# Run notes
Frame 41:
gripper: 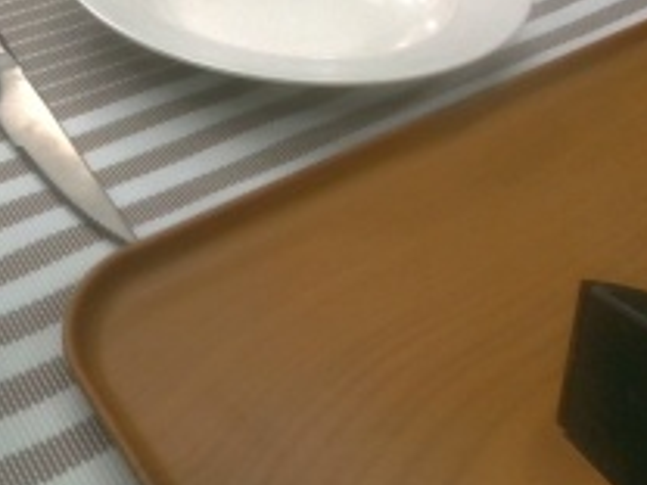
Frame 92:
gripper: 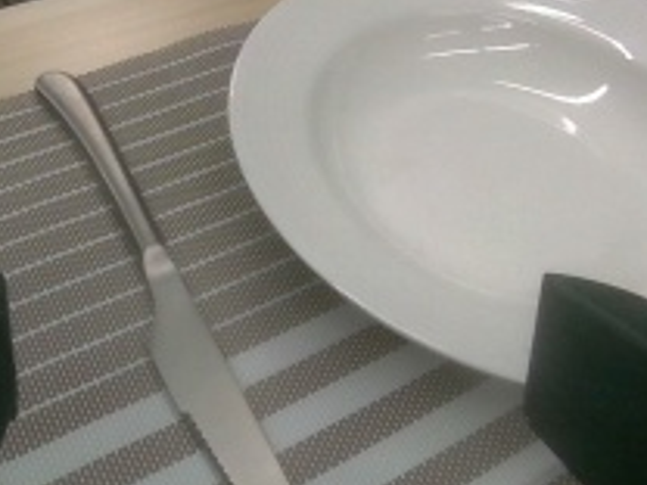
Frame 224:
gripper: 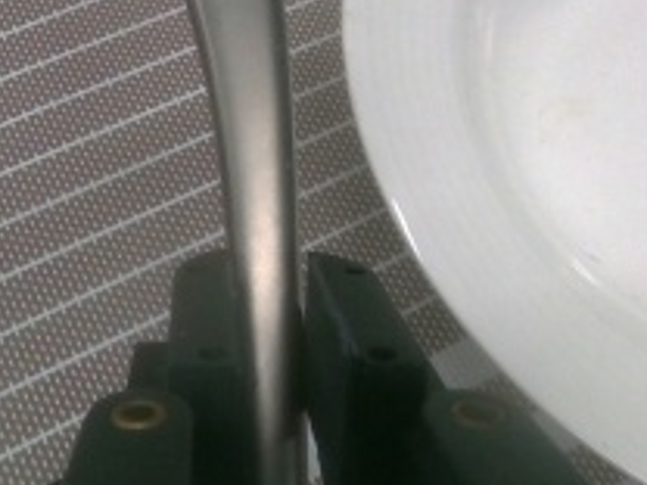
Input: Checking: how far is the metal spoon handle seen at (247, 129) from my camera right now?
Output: Relative to the camera, the metal spoon handle seen at (247, 129) sits at a depth of 9.9 centimeters.
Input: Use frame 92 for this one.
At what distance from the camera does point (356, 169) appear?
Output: Point (356, 169) is at a depth of 26.0 centimeters.
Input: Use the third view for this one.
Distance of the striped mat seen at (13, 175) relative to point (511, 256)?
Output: Going straight from point (511, 256) to the striped mat seen at (13, 175) covers 11.6 centimeters.
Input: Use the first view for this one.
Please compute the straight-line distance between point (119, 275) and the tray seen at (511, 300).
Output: As the crow flies, point (119, 275) to the tray seen at (511, 300) is 12.5 centimeters.
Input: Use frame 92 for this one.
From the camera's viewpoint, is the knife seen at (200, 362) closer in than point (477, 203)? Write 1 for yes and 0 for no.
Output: 1
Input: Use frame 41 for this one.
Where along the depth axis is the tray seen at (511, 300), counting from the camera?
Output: The camera sees the tray seen at (511, 300) at a depth of 22.9 centimeters.
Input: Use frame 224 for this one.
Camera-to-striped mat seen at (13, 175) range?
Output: Along the camera's viewing axis, the striped mat seen at (13, 175) is 15.7 centimeters out.
